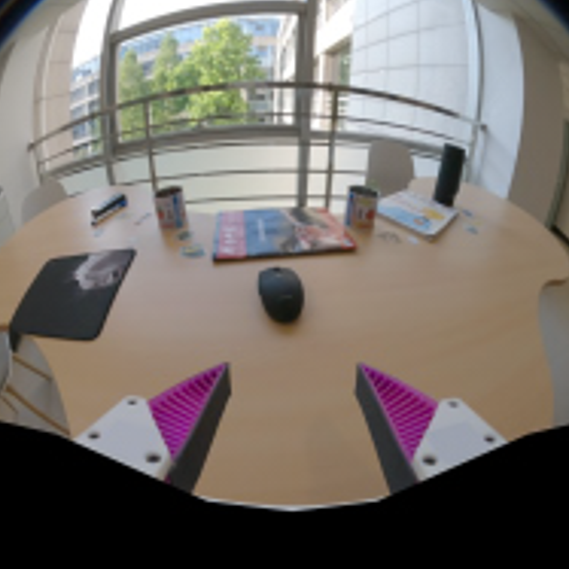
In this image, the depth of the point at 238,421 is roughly 25 centimeters.
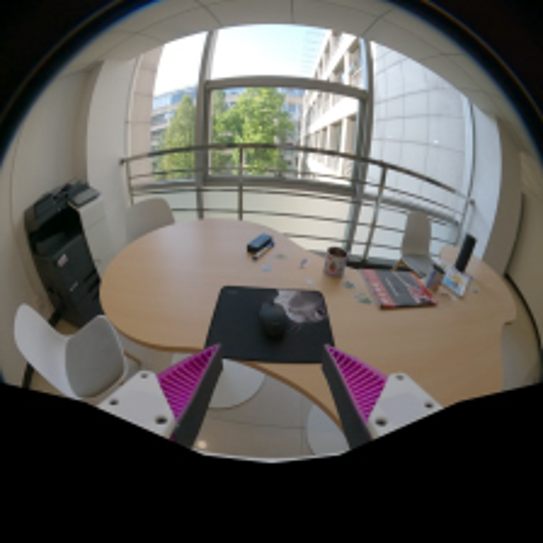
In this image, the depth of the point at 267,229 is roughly 100 centimeters.
